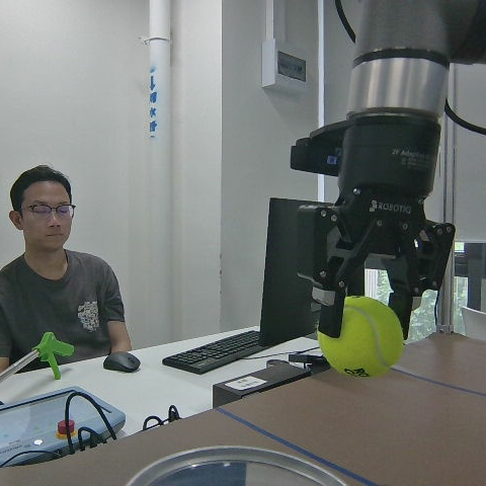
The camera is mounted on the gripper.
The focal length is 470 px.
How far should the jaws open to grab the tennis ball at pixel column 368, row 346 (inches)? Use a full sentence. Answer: A grasp on the tennis ball at pixel column 368, row 346 requires a jaw opening of about 2.0in.
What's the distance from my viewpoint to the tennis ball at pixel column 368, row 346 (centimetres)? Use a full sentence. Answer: The distance between the lens and the tennis ball at pixel column 368, row 346 is 35.6cm.
